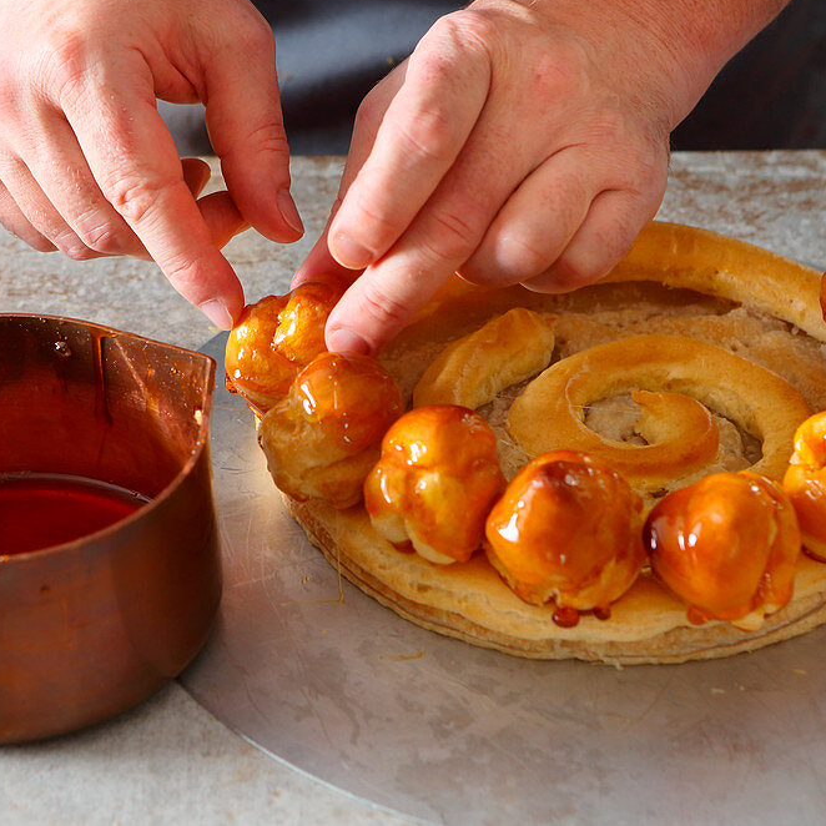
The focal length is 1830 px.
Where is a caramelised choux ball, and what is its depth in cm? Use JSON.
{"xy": [567, 534], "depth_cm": 52.2}
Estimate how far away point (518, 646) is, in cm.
56.3
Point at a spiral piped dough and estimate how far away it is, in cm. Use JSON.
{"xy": [664, 417], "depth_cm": 60.6}
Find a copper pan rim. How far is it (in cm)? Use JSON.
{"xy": [11, 555], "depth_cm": 49.4}
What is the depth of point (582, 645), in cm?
55.8
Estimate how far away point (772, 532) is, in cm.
52.9
